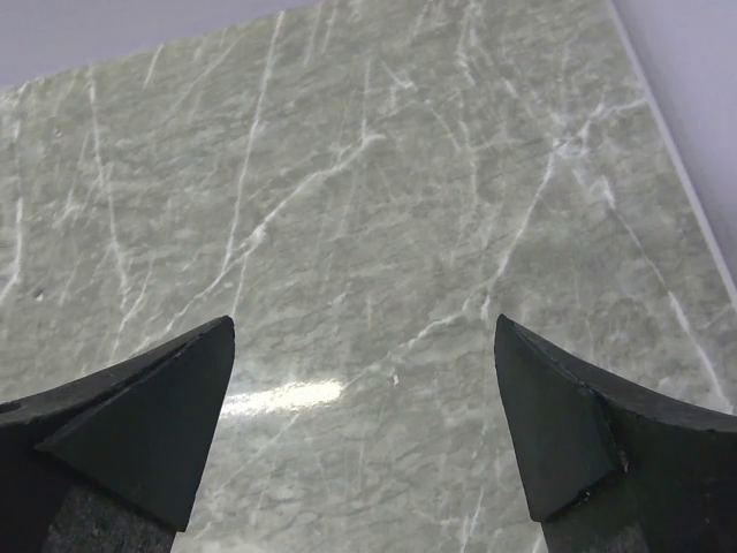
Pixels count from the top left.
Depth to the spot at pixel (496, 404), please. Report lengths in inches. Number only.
13.4

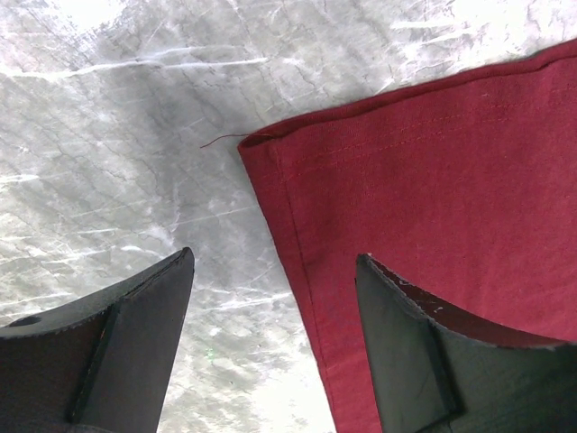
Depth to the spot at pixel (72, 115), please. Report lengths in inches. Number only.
5.0

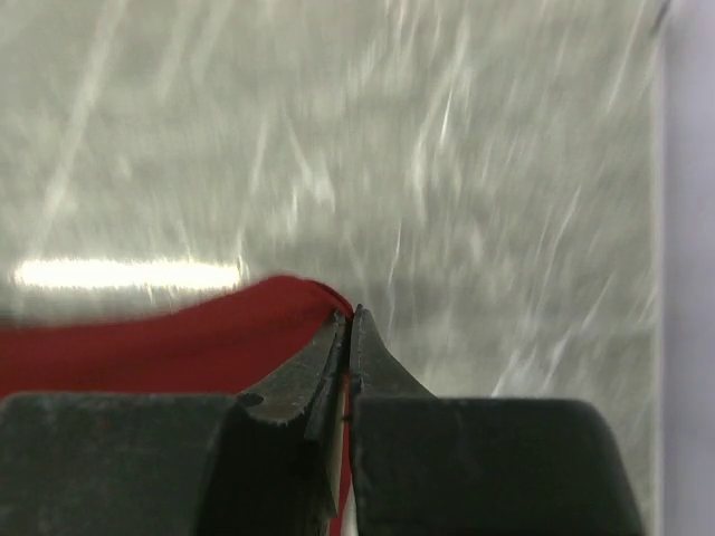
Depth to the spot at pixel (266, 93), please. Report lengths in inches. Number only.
10.5

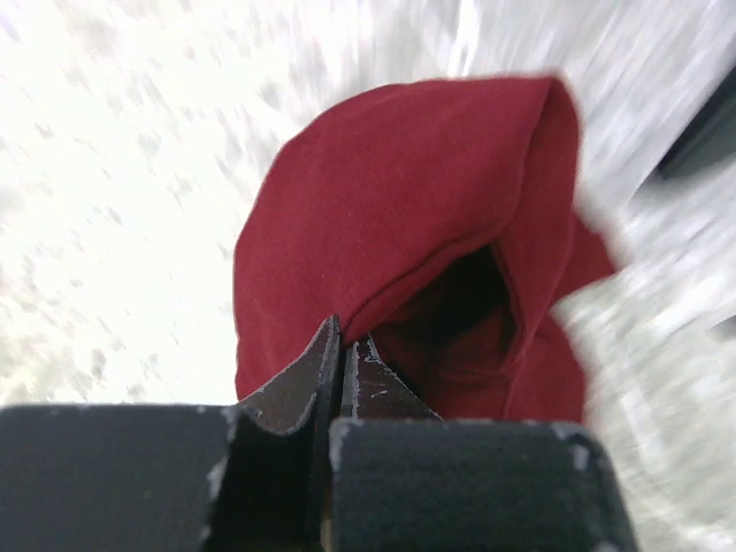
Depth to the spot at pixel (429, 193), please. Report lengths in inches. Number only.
5.8

